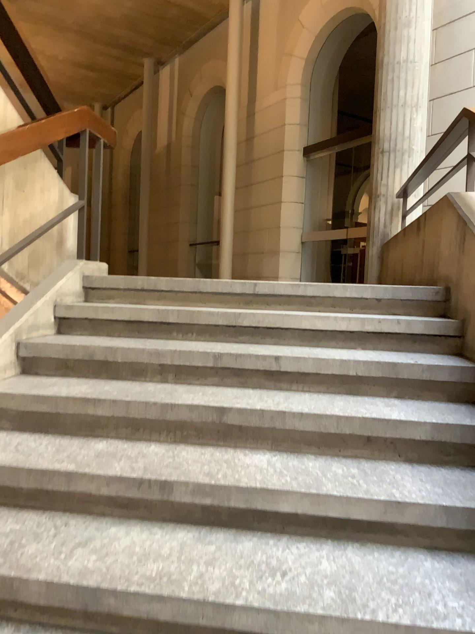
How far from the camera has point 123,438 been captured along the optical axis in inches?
74.4

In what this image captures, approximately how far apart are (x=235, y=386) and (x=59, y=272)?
4.37 ft

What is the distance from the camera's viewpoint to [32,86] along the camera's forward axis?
276 cm

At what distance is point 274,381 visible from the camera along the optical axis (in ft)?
7.12

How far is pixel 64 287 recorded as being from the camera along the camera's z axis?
269 cm

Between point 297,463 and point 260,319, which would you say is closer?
point 297,463

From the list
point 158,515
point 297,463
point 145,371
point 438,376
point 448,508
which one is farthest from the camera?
point 145,371

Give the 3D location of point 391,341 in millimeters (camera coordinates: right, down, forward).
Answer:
(698, 143, 2389)

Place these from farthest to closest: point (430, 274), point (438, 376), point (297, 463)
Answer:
point (430, 274), point (438, 376), point (297, 463)

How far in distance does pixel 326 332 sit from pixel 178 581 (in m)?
1.42

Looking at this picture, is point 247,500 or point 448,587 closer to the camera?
point 448,587

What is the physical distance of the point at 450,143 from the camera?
3385mm

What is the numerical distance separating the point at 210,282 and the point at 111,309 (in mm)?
569

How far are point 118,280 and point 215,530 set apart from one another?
1665 millimetres

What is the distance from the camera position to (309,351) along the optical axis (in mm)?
2260

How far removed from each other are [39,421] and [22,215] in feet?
3.77

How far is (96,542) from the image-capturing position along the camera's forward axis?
1470mm

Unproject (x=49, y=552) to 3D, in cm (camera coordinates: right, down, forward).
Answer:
(-50, 64, 140)

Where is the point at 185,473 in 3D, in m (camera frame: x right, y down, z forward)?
(-0.16, 0.51, 1.66)

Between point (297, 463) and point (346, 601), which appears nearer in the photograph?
point (346, 601)

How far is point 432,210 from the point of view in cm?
301

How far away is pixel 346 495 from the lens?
1.51m

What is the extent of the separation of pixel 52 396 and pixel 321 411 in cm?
101
